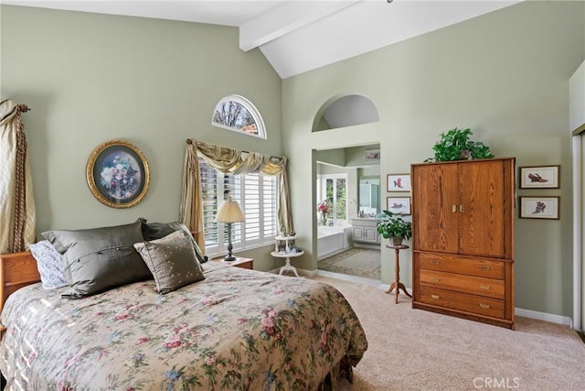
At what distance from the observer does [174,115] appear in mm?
3416

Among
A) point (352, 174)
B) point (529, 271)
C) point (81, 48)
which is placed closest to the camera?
point (81, 48)

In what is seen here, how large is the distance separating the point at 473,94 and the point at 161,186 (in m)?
4.04

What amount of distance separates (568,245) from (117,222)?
4857 mm

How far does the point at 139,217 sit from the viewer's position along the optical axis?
3080 mm

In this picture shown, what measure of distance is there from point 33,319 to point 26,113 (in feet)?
5.75

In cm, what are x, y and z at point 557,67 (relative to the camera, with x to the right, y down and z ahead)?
(293, -142, 307)

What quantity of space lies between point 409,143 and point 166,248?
3.39 metres

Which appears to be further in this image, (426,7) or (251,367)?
(426,7)

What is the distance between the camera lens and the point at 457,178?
3.15m

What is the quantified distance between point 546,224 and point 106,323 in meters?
4.23

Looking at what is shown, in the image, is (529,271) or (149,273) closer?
(149,273)

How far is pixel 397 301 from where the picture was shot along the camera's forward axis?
3.62m

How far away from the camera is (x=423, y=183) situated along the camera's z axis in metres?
3.35

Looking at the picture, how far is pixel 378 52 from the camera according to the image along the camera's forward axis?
13.7 feet

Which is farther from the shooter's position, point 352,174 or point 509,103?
point 352,174

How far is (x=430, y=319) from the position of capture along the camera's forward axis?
313 centimetres

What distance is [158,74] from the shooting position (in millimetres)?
3258

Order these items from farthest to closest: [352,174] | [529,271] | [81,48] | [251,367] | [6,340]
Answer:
[352,174]
[529,271]
[81,48]
[6,340]
[251,367]

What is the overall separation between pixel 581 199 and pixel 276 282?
3.23 m

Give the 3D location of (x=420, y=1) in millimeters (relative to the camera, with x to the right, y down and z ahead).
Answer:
(1619, -2460, 3518)

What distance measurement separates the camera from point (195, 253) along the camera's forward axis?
2656 millimetres

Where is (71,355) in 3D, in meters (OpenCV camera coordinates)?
(-1.03, 0.75, 1.29)
